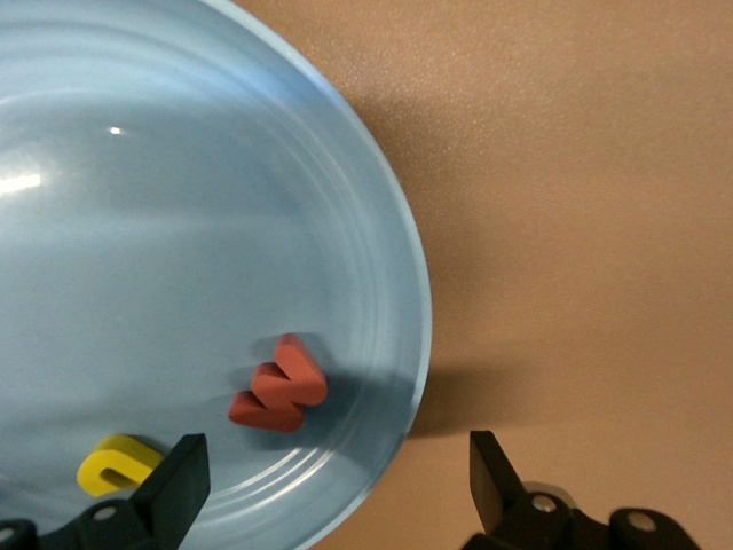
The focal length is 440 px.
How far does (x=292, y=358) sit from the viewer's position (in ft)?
0.48

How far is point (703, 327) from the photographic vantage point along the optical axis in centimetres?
16.8

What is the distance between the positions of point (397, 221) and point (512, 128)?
2.09 inches

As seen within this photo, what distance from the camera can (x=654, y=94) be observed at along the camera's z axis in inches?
5.52

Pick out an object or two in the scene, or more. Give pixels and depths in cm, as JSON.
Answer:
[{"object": "red letter", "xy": [278, 401], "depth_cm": 15.0}, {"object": "yellow letter", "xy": [116, 463], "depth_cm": 15.3}, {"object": "light blue plate", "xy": [172, 206], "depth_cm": 13.5}]

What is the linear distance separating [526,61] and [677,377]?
0.14 m

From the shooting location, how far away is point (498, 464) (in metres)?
0.12

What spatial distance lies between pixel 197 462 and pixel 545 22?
0.17m

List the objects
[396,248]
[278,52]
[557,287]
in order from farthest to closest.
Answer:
[557,287], [396,248], [278,52]

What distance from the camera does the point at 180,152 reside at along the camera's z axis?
0.428 ft

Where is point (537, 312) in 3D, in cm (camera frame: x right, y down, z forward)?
(6.1, 1.3, 16.0)

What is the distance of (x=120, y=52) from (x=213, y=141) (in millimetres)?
31

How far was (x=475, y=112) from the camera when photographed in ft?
0.45

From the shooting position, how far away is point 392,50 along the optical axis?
13.0 centimetres

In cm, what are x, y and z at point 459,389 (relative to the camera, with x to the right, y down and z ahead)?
(3.4, 4.2, 16.7)

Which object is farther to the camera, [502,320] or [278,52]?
[502,320]

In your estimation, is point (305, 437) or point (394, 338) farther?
point (305, 437)

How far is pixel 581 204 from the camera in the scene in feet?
0.49
